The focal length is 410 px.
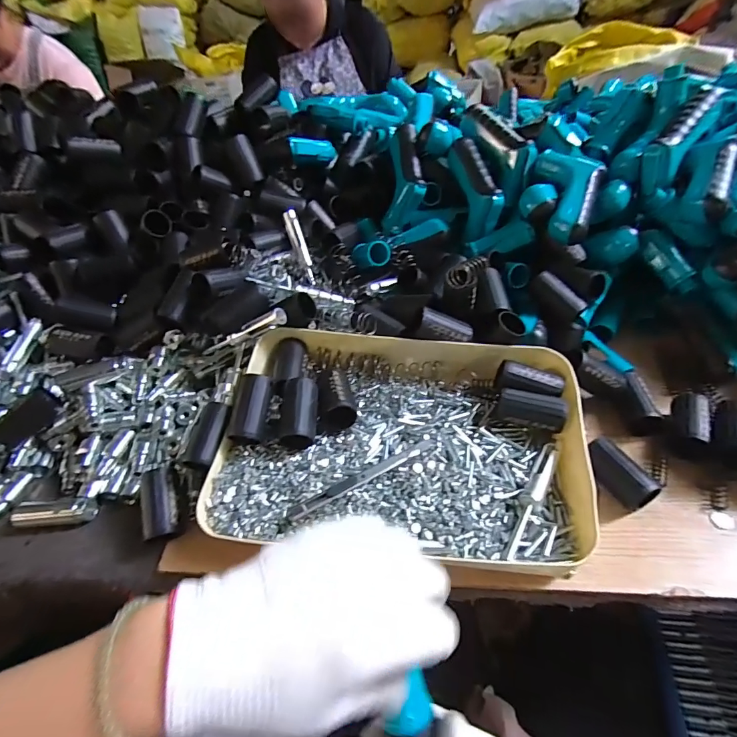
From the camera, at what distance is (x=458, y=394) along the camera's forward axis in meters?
0.451

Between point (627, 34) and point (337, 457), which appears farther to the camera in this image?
point (627, 34)

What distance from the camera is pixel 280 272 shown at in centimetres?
47.4

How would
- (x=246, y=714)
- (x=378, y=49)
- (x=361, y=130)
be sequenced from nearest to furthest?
(x=246, y=714), (x=361, y=130), (x=378, y=49)

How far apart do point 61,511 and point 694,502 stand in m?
0.593

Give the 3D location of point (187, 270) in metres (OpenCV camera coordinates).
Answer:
(-0.205, -0.110, 0.469)

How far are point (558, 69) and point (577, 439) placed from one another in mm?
1497

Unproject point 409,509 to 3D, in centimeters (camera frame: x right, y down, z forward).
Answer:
(3.4, 11.7, 34.6)

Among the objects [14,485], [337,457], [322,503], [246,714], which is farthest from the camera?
[14,485]

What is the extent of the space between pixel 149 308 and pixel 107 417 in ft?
0.417

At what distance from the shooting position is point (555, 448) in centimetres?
38.9

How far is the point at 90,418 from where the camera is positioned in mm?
435

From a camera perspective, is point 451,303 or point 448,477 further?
point 451,303

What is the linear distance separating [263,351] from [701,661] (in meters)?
0.636

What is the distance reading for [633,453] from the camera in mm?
412

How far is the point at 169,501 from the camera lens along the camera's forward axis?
37.8 cm

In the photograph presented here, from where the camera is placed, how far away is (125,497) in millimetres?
421

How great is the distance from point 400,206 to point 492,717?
58.6cm

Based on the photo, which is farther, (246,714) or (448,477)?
(448,477)

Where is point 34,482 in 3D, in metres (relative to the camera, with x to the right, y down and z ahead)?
(-0.363, 0.125, 0.451)

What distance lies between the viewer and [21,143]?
22.55 inches

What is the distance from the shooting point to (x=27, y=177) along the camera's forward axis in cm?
56.7

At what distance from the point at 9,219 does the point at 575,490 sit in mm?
723
